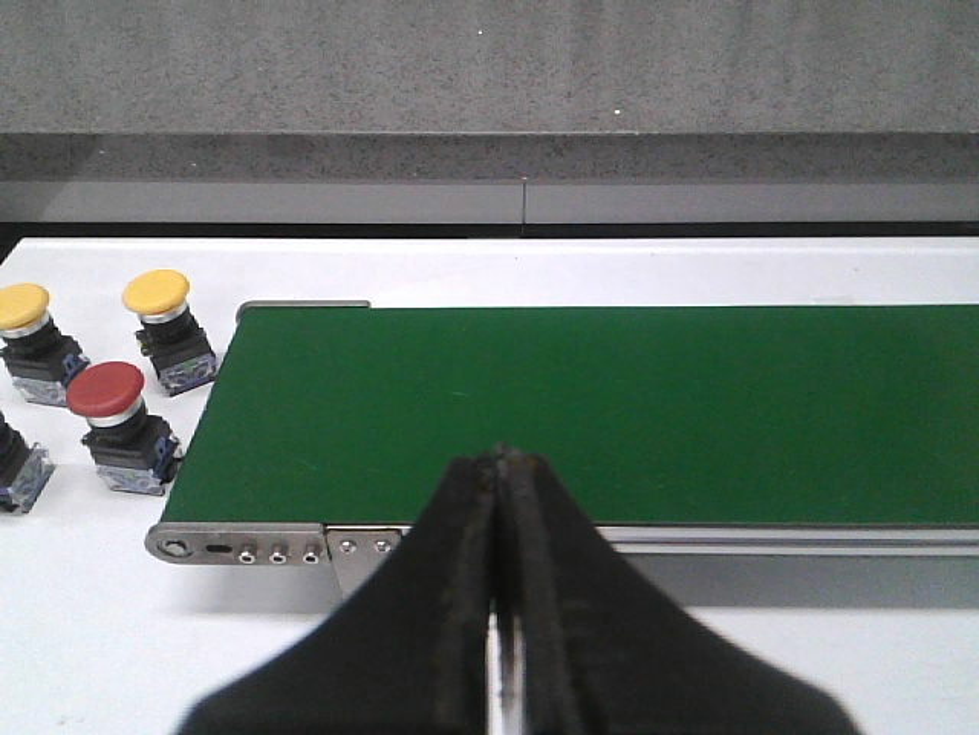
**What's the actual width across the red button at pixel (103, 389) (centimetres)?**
roughly 3.7 cm

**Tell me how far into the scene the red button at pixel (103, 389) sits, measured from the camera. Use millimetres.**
Approximately 391 mm.

